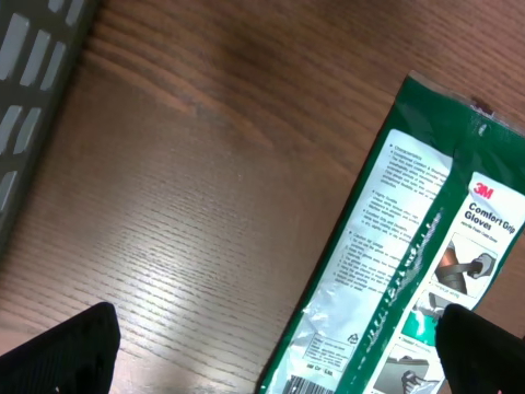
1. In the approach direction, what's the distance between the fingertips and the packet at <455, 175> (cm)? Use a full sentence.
The forward distance from the fingertips along the gripper's axis to the packet at <455, 175> is 16.6 cm.
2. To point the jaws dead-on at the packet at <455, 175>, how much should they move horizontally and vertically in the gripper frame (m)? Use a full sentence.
In gripper coordinates, pointing the fingers straight at the packet at <455, 175> calls for a shift of 0.130 m to the right and 0.026 m down.
